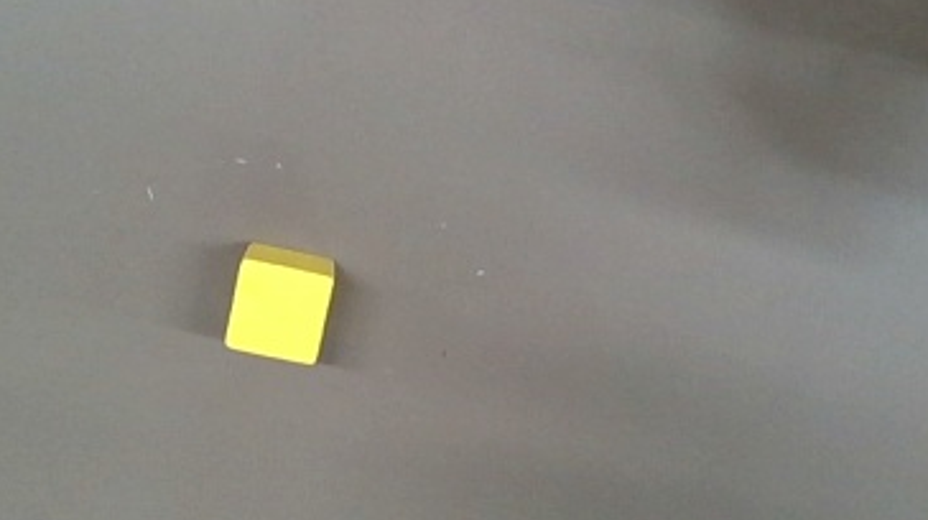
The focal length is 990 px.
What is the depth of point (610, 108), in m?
0.562
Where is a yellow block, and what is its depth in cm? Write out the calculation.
Position in the image: (284, 289)
Edge pixels: (270, 355), (292, 250)
Size in pixels = √((292 - 270)² + (355 - 250)²) = 107 px
Real size ≈ 5.7 cm
Depth = focal length × real size / size in pixels = 990 × 5.7 / 107 = 52.7 cm
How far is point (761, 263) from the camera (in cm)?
58.1
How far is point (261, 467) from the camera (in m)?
0.581
